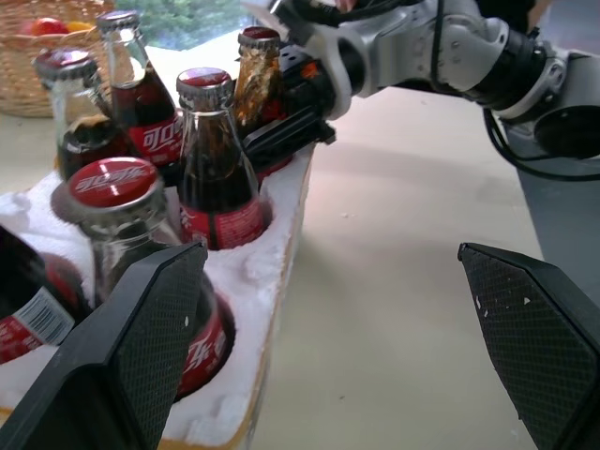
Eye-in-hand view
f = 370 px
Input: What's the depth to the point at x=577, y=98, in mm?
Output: 276 mm.
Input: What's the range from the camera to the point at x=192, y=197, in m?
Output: 0.197 m.
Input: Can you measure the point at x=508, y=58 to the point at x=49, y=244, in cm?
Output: 32.7 cm.
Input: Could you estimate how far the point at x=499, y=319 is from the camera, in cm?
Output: 8.3 cm.
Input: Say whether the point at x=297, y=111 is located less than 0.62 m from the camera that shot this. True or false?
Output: True.
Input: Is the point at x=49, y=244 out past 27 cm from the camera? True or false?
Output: False.
